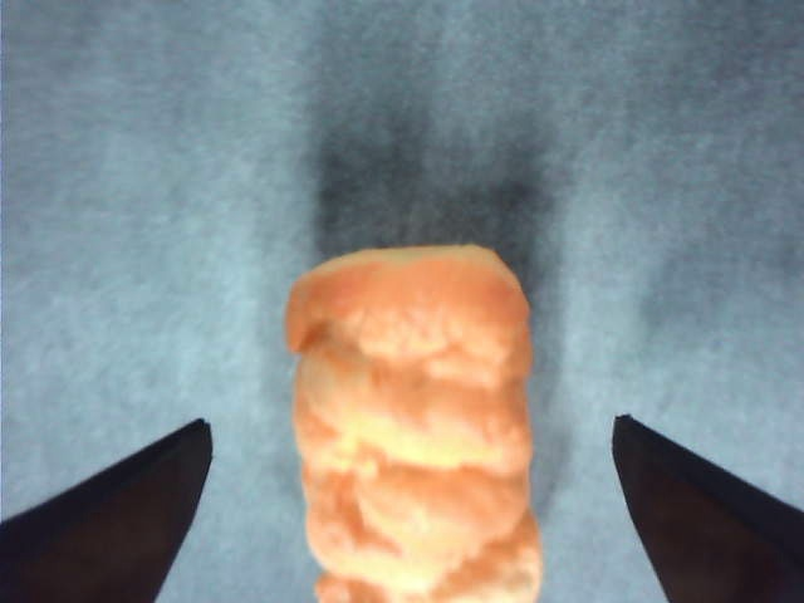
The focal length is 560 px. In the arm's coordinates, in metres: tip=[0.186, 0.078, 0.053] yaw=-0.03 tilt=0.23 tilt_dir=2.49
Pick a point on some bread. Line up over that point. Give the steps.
Bread: pixel (411, 338)
Going straight down, the gripper lands at: (416, 435)
Offset right in the picture ≈ 0.000 m
Offset up in the picture ≈ 0.024 m
Picture right, in the arm's axes = (cos(yaw), sin(yaw)) = (cos(-0.03), sin(-0.03)) = (1.000, -0.030)
Picture up, in the arm's axes = (-sin(yaw), cos(yaw)) = (0.030, 1.000)
Move = offset right × picture right + offset up × picture up = 0.000 × (1.000, -0.030) + 0.024 × (0.030, 1.000) = (0.001, 0.024) m
New position = tip + move = (0.186, 0.078) + (0.001, 0.024) = (0.187, 0.102) m
Distance to move = √(0.001² + 0.024²) = 0.024 m
Lined up already (within 0.02 m)? 0.024 ≥ 0.02, so no
